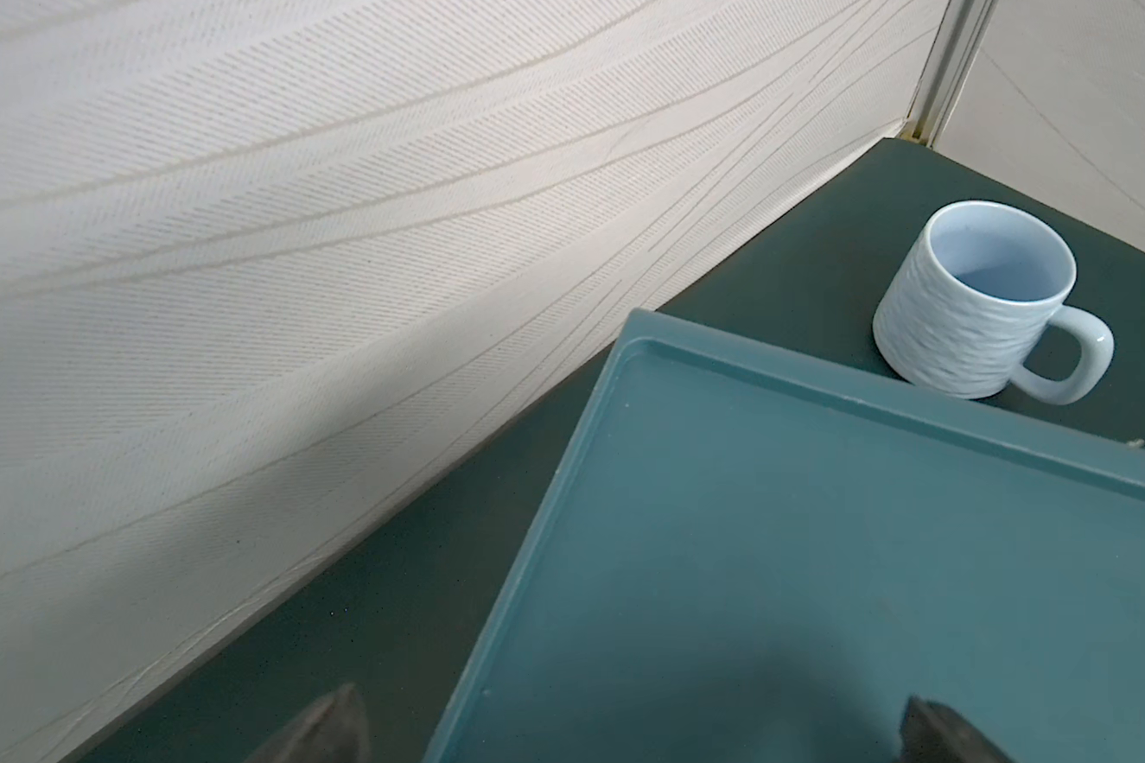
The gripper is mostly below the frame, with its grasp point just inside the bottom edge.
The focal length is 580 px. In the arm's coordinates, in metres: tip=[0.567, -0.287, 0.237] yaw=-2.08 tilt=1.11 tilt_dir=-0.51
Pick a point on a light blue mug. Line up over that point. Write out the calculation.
Light blue mug: at (963, 302)
Going straight down, the gripper lands at: (635, 748)
Gap right in the image: about 0.193 m
Gap up in the image: about 0.233 m
Image right, in the arm's axes = (cos(yaw), sin(yaw)) = (cos(-2.08), sin(-2.08)) = (-0.487, -0.873)
Image up, in the arm's axes = (-sin(yaw), cos(yaw)) = (0.873, -0.487)
Move = gap right * image right + gap up * image up = 0.193 * (-0.487, -0.873) + 0.233 * (0.873, -0.487) = (0.109, -0.282) m
New position = tip + move = (0.567, -0.287) + (0.109, -0.282) = (0.676, -0.569) m
Distance to move = sqrt(0.109^2 + (-0.282)^2) = 0.302 m
Lined up to begin with (within 0.02 m)? 0.302 >= 0.02, so no
